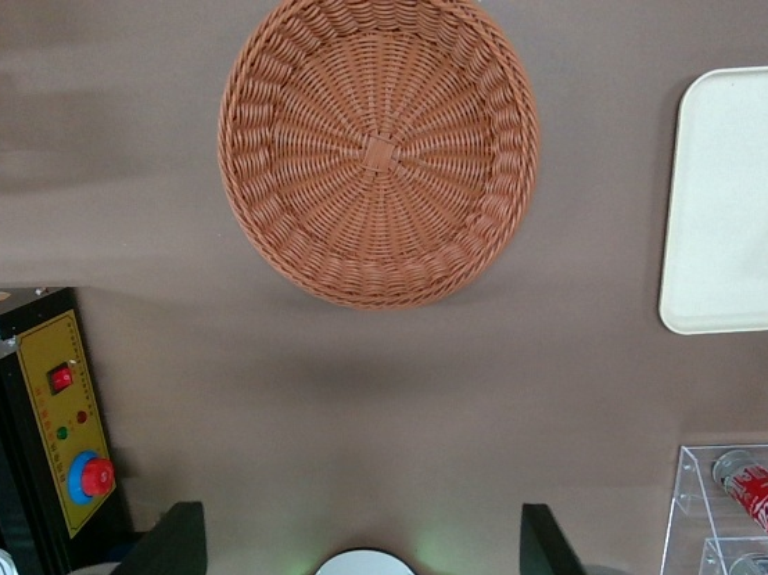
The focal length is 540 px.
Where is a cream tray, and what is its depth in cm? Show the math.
Location: (736, 207)
Edge pixels: (752, 67), (752, 330)
Size in pixels = 330 - 67 = 263 px
True size ≈ 26.9 cm
Depth = focal length × true size / size in pixels = 540 × 26.9 / 263 = 55.2 cm
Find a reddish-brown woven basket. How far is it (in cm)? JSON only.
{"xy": [374, 146], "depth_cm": 52.3}
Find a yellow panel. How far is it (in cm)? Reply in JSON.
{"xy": [64, 430], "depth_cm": 55.9}
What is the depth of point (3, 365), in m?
0.48
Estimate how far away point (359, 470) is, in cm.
66.5
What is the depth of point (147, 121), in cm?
52.9
